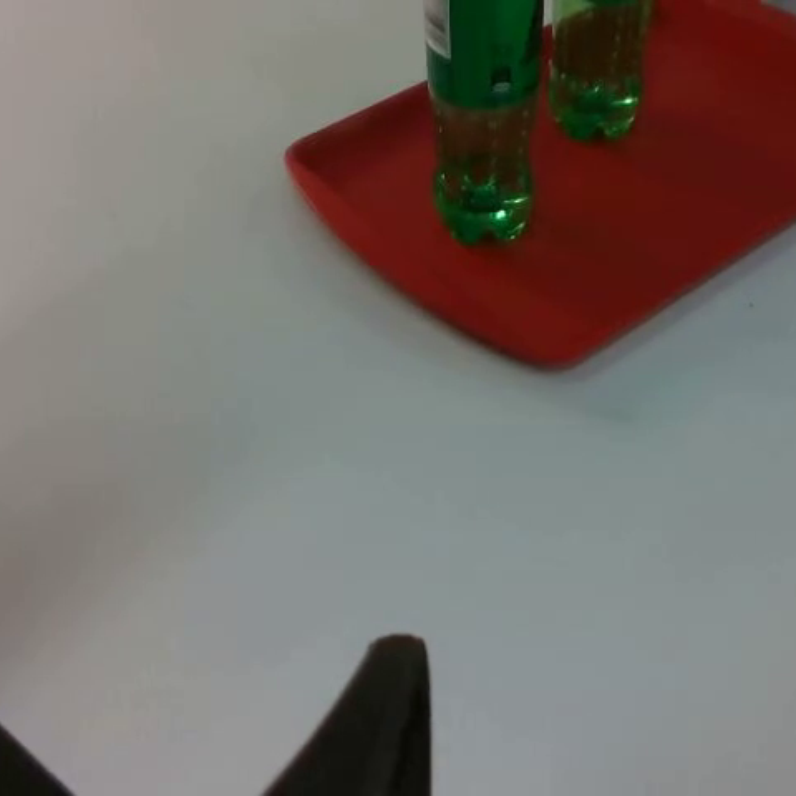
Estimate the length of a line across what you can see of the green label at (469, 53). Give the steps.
Real size ~ 5.7 cm
Edge pixels: (428, 53), (539, 53)
Size in pixels = 539 - 428 = 111 px
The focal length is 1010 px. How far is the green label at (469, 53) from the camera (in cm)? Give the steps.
Depth = focal length * real size / size in pixels = 1010 * 5.7 / 111 = 51.9 cm
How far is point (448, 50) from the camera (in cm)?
51.5
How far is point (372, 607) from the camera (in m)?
0.445
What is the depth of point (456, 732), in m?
0.407
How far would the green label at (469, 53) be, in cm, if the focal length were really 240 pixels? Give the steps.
Depth = focal length * real size / size in pixels = 240 * 5.7 / 111 = 12.3 cm
